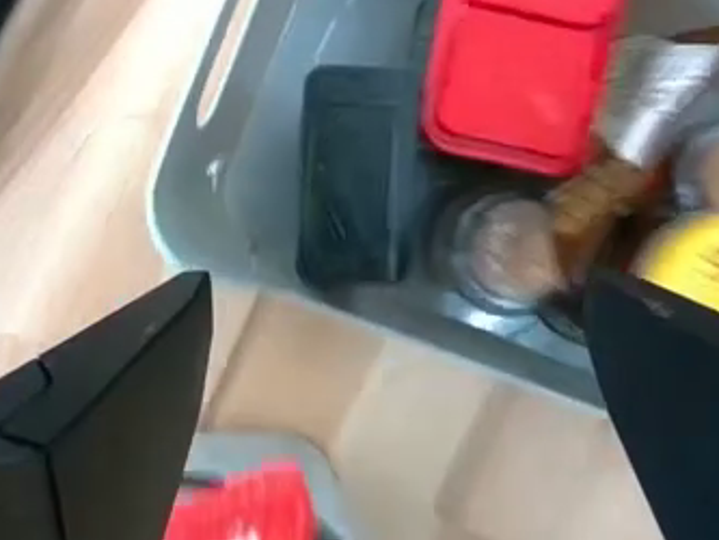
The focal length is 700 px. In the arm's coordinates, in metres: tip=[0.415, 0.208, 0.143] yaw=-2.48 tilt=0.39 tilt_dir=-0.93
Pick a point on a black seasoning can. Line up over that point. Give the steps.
Black seasoning can: at (357, 180)
Spot straight below the gripper: (376, 262)
Gap right in the picture ≈ -0.004 m
Gap up in the picture ≈ 0.021 m
Picture right, in the arm's axes = (cos(yaw), sin(yaw)) = (cos(-2.48), sin(-2.48)) = (-0.789, -0.614)
Picture up, in the arm's axes = (-sin(yaw), cos(yaw)) = (0.614, -0.789)
Move = gap right * picture right + gap up * picture up = -0.004 * (-0.789, -0.614) + 0.021 * (0.614, -0.789) = (0.016, -0.014) m
Goal = tip + move = (0.415, 0.208) + (0.016, -0.014) = (0.431, 0.194) m
Length of the move = sqrt(0.016^2 + (-0.014)^2) = 0.021 m
Already lined up (within 0.02 m)? 0.021 >= 0.02, so no
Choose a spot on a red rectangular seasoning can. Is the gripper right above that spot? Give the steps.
Red rectangular seasoning can: at (523, 44)
Spot straight below the gripper: (376, 262)
Gap right in the picture ≈ 0.039 m
Gap up in the picture ≈ 0.055 m
Picture right, in the arm's axes = (cos(yaw), sin(yaw)) = (cos(-2.48), sin(-2.48)) = (-0.789, -0.614)
Picture up, in the arm's axes = (-sin(yaw), cos(yaw)) = (0.614, -0.789)
Move = gap right * picture right + gap up * picture up = 0.039 * (-0.789, -0.614) + 0.055 * (0.614, -0.789) = (0.003, -0.067) m
Goal = tip + move = (0.415, 0.208) + (0.003, -0.067) = (0.418, 0.141) m
Length of the move = sqrt(0.003^2 + (-0.067)^2) = 0.067 m
Lined up (within 0.02 m)? 0.067 >= 0.02, so no
